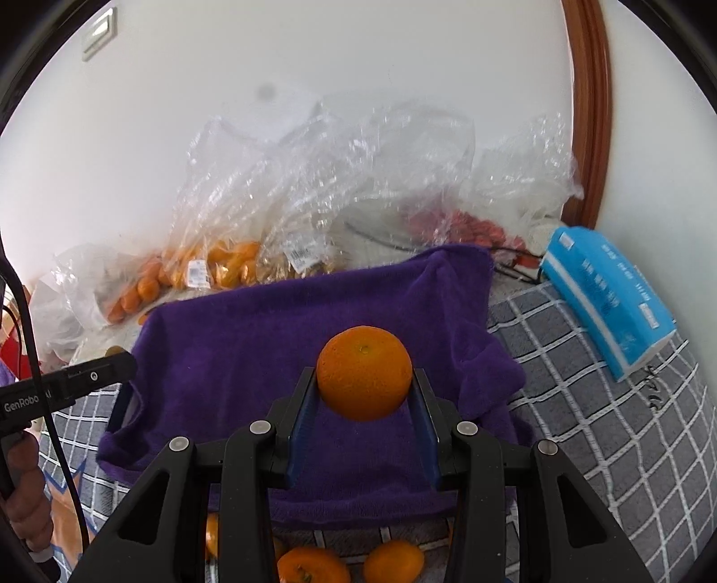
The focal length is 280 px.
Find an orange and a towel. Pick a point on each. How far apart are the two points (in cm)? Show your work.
Orange: pixel (364, 371), depth: about 10.0 cm
Towel: pixel (215, 359), depth: about 24.2 cm
Difference in the image plane: about 15.0 cm
Depth difference = 24.2 - 10.0 = 14.2 cm
Total distance = sqrt(difference in the image plane^2 + depth difference^2) = sqrt(15.0^2 + 14.2^2) = 20.7 cm
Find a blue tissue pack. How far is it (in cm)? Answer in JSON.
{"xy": [578, 278], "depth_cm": 20.2}
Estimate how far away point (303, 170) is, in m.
0.277
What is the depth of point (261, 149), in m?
0.281
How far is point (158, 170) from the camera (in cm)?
30.4
